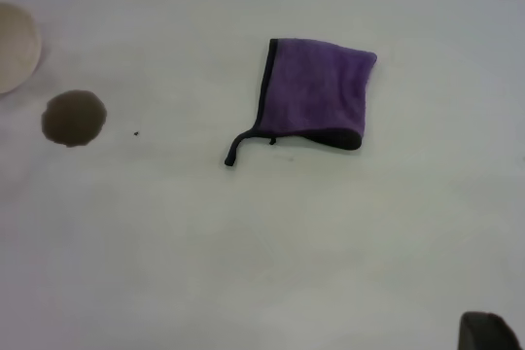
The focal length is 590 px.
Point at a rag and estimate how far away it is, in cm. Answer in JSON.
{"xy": [315, 94], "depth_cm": 57.8}
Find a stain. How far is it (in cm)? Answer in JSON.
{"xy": [73, 117], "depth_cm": 57.3}
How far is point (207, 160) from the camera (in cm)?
55.3
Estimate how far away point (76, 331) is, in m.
0.475
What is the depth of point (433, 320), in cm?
48.6
